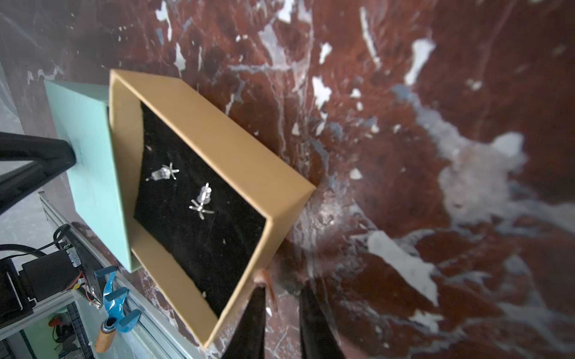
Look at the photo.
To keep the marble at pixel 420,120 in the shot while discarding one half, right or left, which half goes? left
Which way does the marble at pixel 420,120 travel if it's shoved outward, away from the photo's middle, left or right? right
